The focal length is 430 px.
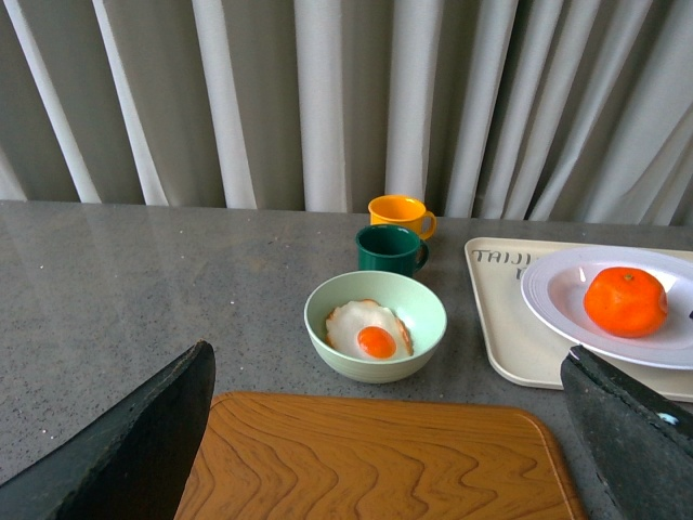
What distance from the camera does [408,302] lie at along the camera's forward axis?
44.0cm

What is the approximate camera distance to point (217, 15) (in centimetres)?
52.5

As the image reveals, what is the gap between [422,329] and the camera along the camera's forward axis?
0.416 m

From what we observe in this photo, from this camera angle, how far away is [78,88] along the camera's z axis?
0.619m

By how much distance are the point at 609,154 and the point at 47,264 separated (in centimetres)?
79.3

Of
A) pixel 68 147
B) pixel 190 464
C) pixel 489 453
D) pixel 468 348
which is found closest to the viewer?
pixel 190 464

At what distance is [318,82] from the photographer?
0.574 meters

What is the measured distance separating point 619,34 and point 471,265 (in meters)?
0.332

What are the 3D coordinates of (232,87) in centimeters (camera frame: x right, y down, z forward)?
(-15.1, -23.9, 57.5)

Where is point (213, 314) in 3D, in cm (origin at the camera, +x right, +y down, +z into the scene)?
(-14.4, 5.3, 47.3)

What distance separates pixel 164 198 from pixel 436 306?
0.489 metres

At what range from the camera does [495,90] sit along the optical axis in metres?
0.564

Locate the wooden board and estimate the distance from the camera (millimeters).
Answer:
(368, 460), 314 millimeters

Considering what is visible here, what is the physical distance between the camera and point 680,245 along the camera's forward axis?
615 millimetres

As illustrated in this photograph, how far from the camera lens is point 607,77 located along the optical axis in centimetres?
54.5

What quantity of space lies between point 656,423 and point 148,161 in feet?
2.284

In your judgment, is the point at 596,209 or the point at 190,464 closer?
the point at 190,464

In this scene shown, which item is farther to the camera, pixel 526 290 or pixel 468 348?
pixel 526 290

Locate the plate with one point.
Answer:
(558, 309)

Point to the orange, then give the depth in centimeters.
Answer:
(625,300), 41.6 centimeters
